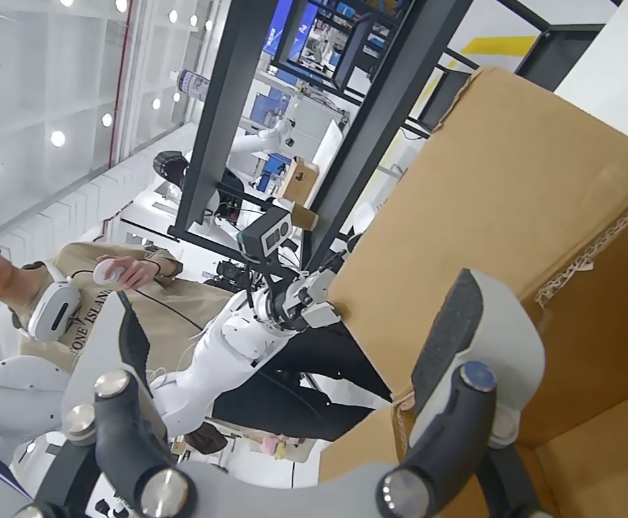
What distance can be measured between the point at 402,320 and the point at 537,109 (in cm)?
17.2

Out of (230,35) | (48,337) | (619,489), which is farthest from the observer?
(48,337)

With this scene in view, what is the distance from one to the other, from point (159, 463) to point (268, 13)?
0.834 m

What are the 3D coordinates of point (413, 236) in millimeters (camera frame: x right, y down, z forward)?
(78, -16, 261)

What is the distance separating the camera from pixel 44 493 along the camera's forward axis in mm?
65

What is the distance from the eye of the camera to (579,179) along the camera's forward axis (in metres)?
0.172

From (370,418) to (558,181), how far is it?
236 mm

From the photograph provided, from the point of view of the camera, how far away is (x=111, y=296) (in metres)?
0.105

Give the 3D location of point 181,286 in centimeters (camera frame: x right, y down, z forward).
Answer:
(-36.6, 8.3, 88.0)

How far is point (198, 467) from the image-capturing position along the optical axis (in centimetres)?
6.3

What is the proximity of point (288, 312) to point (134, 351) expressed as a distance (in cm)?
31.4

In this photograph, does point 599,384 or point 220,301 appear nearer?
point 599,384

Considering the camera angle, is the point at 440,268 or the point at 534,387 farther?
the point at 440,268

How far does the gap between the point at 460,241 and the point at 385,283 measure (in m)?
0.078

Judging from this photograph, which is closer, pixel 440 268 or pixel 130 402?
pixel 130 402

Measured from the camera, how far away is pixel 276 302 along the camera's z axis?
1.378ft

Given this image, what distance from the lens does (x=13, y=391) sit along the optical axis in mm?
395

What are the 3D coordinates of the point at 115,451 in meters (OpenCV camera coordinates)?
(-0.041, 0.040, 0.064)

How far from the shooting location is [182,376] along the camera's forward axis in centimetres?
58.5

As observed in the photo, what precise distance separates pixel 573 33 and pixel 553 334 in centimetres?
86.1

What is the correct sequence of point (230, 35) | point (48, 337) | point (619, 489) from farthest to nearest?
point (48, 337) > point (230, 35) > point (619, 489)

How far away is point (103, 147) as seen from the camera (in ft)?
16.003

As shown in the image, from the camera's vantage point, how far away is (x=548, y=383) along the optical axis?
23.3 centimetres
